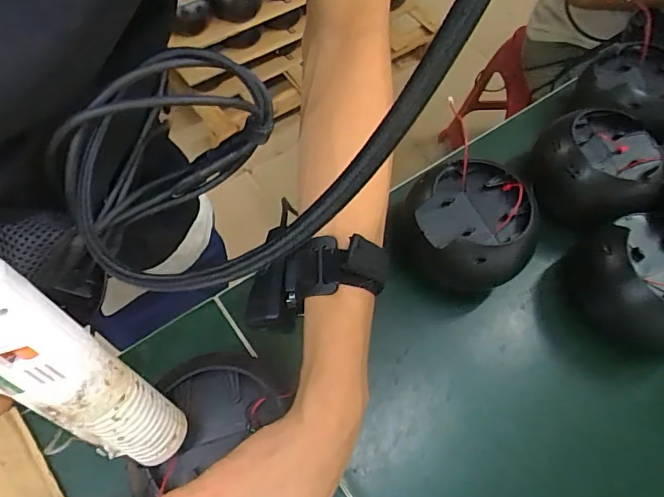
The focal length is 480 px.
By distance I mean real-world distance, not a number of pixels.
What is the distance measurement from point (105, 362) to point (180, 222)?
0.566ft

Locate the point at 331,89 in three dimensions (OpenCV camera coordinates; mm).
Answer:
(0, -100, 304)

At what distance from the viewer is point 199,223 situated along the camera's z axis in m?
0.423

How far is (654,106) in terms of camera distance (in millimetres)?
553

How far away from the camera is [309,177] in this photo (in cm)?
31.1

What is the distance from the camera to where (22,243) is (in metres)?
0.293

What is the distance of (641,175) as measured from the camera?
0.495m

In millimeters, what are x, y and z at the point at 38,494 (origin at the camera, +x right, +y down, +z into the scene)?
(-230, 193, 383)

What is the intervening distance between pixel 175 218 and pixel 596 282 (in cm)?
39.4

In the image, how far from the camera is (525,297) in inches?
20.08

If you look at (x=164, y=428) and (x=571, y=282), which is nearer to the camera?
(x=164, y=428)

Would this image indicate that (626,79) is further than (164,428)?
Yes

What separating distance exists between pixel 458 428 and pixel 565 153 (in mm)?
306

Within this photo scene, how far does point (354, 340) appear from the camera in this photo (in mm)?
279

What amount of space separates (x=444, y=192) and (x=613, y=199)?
19.0 cm

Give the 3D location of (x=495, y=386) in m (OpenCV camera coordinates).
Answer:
(0.156, 0.131, 0.461)

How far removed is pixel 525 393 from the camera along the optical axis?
1.515 feet

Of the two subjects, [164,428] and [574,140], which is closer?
[164,428]

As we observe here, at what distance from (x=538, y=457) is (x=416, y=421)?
0.116 meters

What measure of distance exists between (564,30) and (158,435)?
1092 millimetres

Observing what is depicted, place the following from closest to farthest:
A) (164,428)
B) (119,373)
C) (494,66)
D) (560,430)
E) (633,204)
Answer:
(119,373) → (164,428) → (560,430) → (633,204) → (494,66)

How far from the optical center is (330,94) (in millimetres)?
305

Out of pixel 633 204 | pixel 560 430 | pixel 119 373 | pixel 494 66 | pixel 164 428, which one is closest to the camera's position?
pixel 119 373
